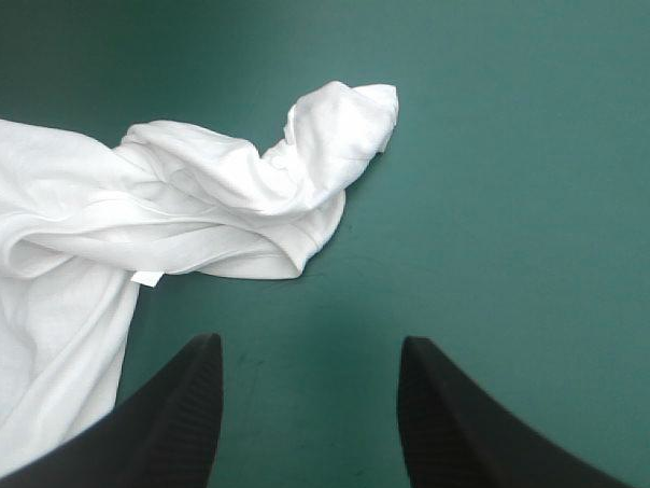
Taken left-right from the claw, the fabric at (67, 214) is located 6.4 inches left.
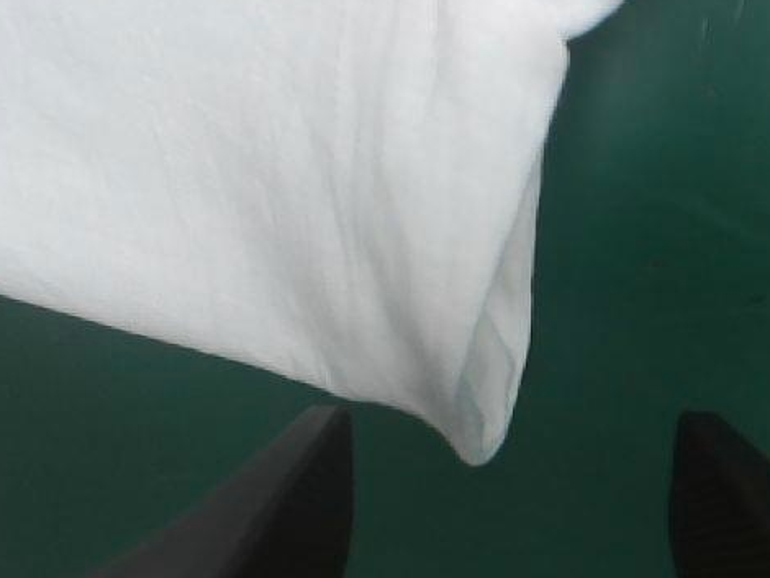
Taken left-right from the claw, the fabric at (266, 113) is located 1.9 inches left.
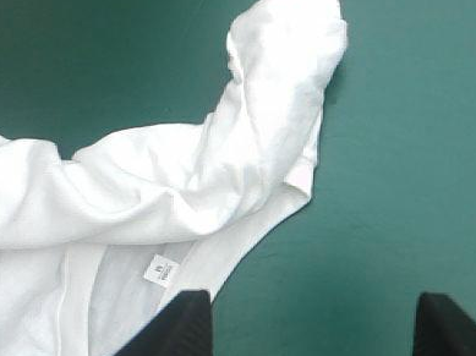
Taken left-right from the claw, the small label is located 3.2 inches left.
